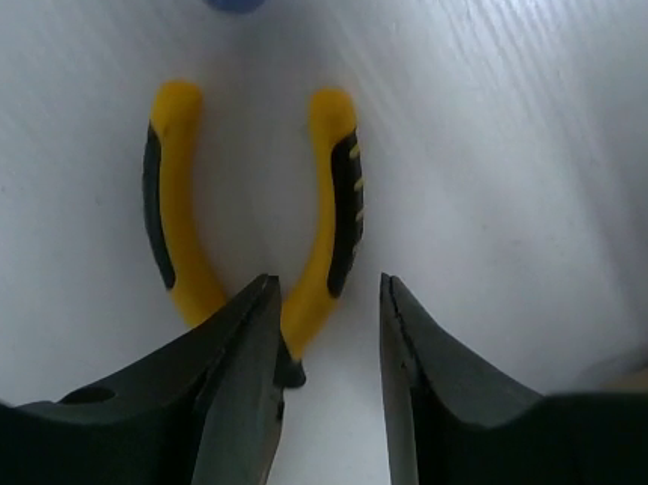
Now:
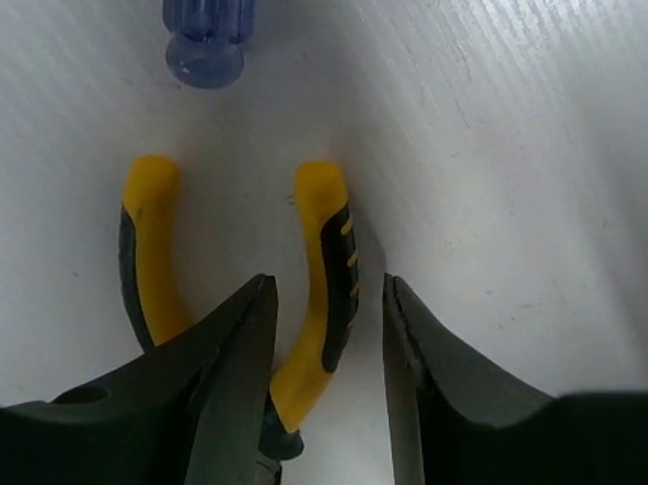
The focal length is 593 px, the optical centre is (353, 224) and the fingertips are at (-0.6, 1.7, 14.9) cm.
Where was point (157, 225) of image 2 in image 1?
[180, 143]
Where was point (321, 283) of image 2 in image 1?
[329, 208]
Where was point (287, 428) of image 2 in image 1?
[292, 354]
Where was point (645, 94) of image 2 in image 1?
[628, 37]
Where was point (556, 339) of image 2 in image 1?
[546, 278]
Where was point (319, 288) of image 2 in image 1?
[328, 212]
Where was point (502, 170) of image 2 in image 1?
[498, 106]
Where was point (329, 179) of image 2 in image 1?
[339, 107]
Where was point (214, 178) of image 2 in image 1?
[235, 100]
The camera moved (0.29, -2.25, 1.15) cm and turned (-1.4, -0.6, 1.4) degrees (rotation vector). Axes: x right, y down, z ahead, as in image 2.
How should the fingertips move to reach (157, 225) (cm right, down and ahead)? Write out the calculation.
In image 1: (180, 143)
Lens distortion: small
With the camera's turn undone = (180, 143) rotated by (1.4, 0.6, -1.4) degrees = (184, 133)
Parallax in y = 133 - 225 = -92 px
Pixels from centre = 133 - 224 = -91 px
Depth = (focal length * move down - pixels from centre * move ahead) / parallax = (593 * (-2.25) - (-91) * 1.15) / (-92) = (-1334.25 - (-104.65)) / (-92) = -1229.6 / (-92) = 13.4 cm
Right of the camera = (x - centre x) * depth / focal length = (157 - 353) * 13.4 / 593 = -4.4 cm
Down from the camera = (y - centre y) * depth / focal length = (225 - 224) * 13.4 / 593 = 0.0 cm
Offset = (right, down, depth) - fingertips = (-4.4, 0.0, 13.4) - (-0.6, 1.7, 14.9) = (-3.8, -1.7, -1.5) cm
Would closing now pinch that exact spot? no
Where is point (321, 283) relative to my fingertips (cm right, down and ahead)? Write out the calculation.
In image 1: (329, 208)
Lens distortion: small
With the camera's turn undone = (329, 208) rotated by (1.4, 0.6, -1.4) degrees = (335, 194)
Parallax in y = 194 - 283 = -89 px
Pixels from centre = 194 - 224 = -30 px
Depth = (focal length * move down - pixels from centre * move ahead) / parallax = (593 * (-2.25) - (-30) * 1.15) / (-89) = (-1334.25 - (-34.5)) / (-89) = -1299.75 / (-89) = 14.6 cm
Right of the camera = (x - centre x) * depth / focal length = (321 - 353) * 14.6 / 593 = -0.8 cm
Down from the camera = (y - centre y) * depth / focal length = (283 - 224) * 14.6 / 593 = 1.5 cm
Offset = (right, down, depth) - fingertips = (-0.8, 1.5, 14.6) - (-0.6, 1.7, 14.9) = (-0.2, -0.2, -0.3) cm
Would closing now pinch that exact spot? yes
